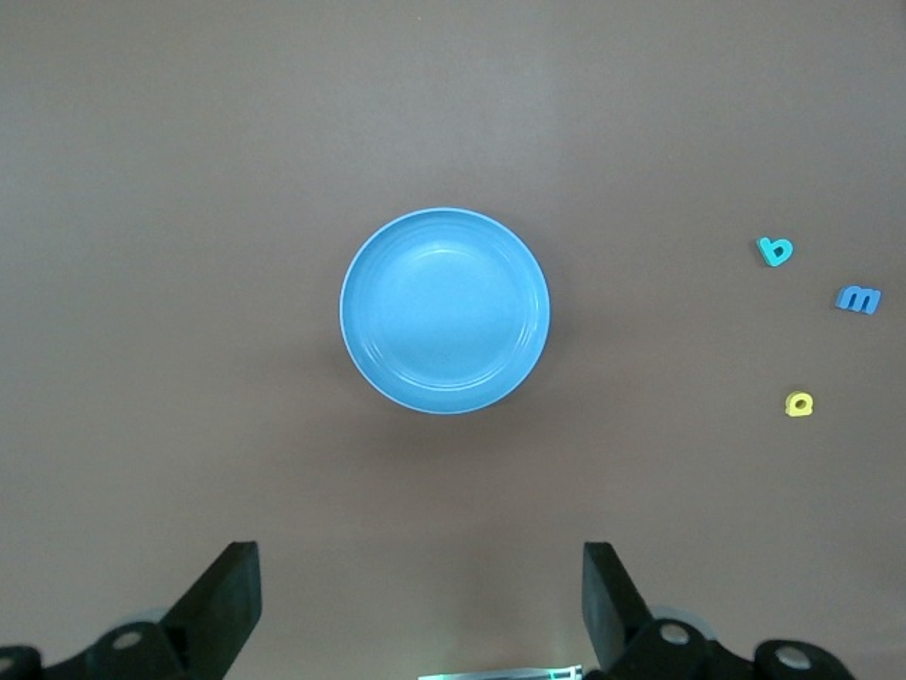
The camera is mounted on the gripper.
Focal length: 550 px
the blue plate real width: 19.6 cm.
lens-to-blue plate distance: 53.4 cm.
